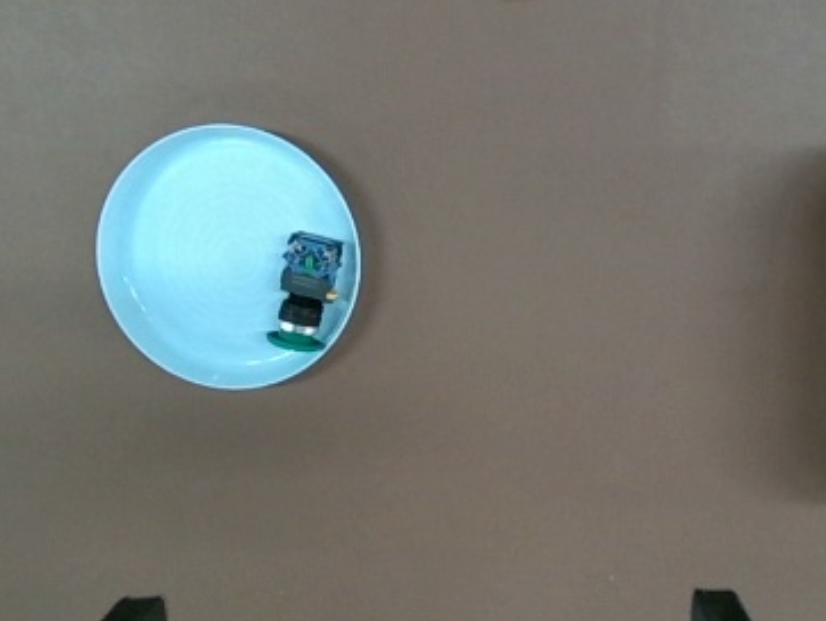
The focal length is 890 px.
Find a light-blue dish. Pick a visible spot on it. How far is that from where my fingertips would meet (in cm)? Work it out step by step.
Where the fingertips would meet: at (435, 609), depth ≈ 16.4 cm
Light-blue dish: at (197, 220), depth ≈ 61.5 cm
Ahead = object depth − fingertip depth = 61.5 − 16.4 = 45.1 cm
Right of the fingertips ≈ -19.4 cm
Down from the fingertips ≈ -10.0 cm
Total distance = √(ahead² + right² + down²) = √(45.1² + (-19.4)² + (-10.0)²) = 50.1 cm
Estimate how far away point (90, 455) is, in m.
0.651
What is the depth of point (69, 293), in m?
0.631
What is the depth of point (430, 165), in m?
0.605
